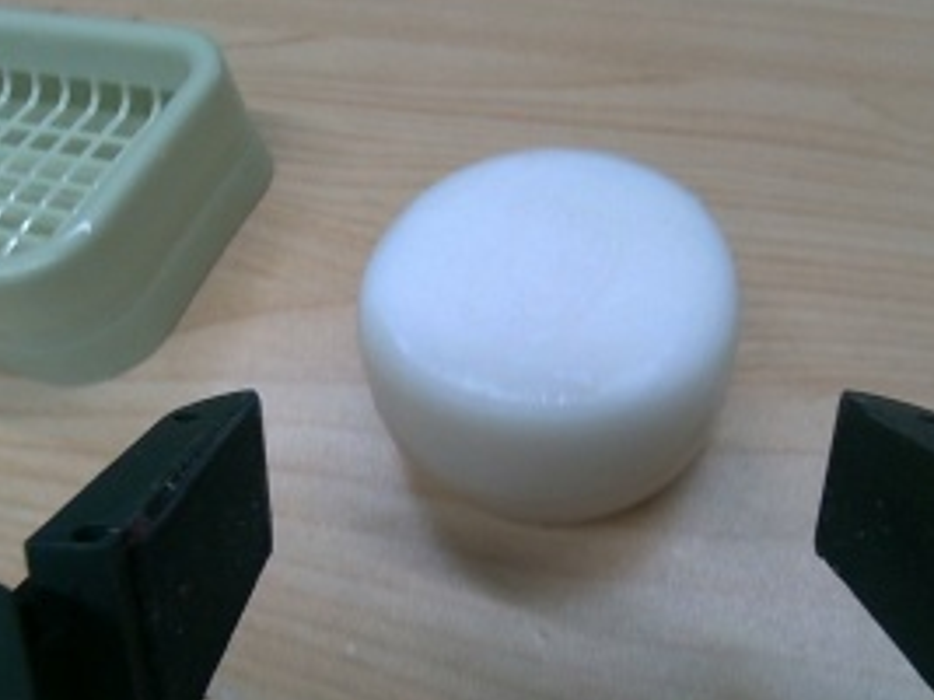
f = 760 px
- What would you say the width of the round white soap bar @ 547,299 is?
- 5.9 cm.
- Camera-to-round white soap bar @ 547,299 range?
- 12.1 cm.
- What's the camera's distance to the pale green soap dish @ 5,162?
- 19.3 cm.
